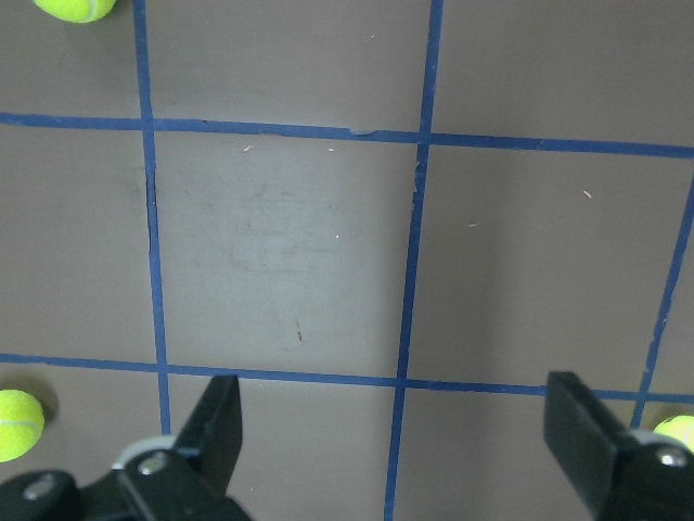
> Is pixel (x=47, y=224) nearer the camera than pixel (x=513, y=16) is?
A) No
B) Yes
A
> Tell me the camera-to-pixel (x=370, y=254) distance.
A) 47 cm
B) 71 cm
A
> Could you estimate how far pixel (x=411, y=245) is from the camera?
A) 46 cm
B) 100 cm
A
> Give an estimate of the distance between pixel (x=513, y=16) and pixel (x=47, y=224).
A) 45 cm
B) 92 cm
A
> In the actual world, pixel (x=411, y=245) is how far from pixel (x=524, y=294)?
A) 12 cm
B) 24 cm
A
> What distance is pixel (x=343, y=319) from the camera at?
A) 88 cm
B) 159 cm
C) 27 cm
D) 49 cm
D
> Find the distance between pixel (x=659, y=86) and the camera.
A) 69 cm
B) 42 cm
B
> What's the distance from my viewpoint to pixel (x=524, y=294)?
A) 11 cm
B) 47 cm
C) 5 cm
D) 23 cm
B
